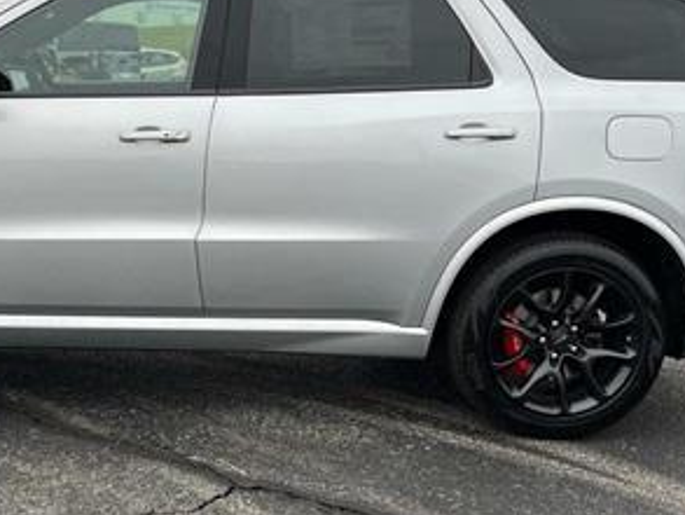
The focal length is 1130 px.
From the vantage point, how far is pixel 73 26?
4189mm

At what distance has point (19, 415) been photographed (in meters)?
4.40

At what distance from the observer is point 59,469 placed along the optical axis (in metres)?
3.90

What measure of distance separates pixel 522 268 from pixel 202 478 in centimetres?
143

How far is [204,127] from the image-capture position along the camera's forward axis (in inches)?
162

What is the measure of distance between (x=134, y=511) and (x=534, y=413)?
167 centimetres

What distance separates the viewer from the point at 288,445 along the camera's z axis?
14.1 ft

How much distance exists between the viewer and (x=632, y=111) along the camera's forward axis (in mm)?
4310

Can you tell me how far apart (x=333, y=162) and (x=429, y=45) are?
1.94 feet

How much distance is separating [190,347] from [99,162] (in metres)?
0.79

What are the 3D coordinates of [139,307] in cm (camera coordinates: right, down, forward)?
(-77, 19, 420)

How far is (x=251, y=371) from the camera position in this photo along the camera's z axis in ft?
17.0

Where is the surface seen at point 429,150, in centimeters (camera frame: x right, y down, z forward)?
(31, -38, 418)

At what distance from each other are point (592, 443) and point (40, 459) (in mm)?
2141

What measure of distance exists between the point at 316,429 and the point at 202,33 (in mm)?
1596

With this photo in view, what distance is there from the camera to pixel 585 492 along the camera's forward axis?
13.3ft

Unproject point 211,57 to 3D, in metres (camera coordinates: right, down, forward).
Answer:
(-0.49, -0.74, 4.20)

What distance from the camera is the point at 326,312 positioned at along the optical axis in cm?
429
